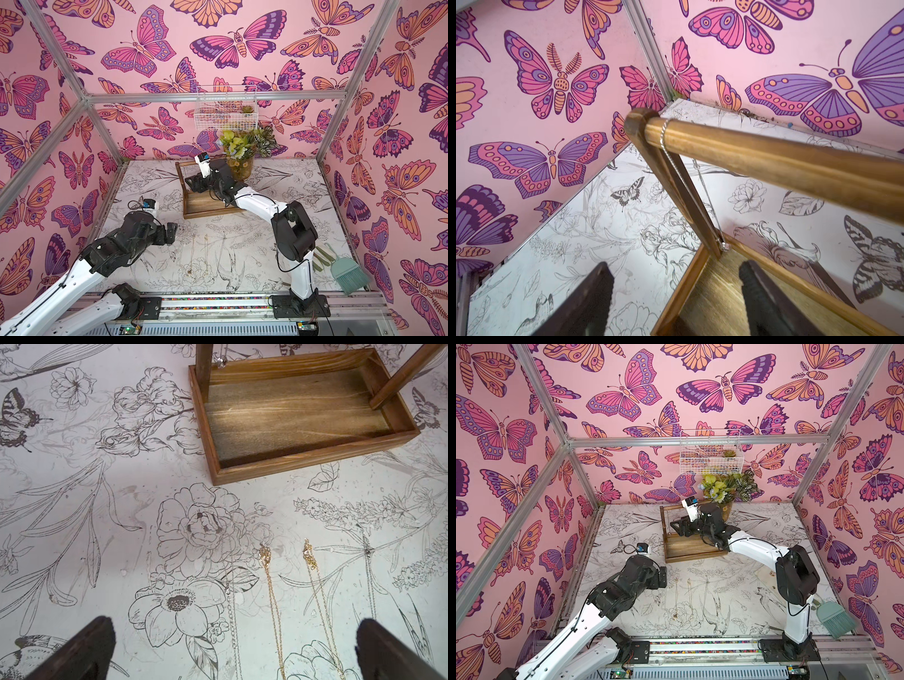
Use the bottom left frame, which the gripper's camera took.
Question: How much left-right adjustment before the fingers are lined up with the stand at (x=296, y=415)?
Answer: Right: 3.5 inches

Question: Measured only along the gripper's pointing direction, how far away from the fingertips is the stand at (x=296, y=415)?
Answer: 12.5 inches

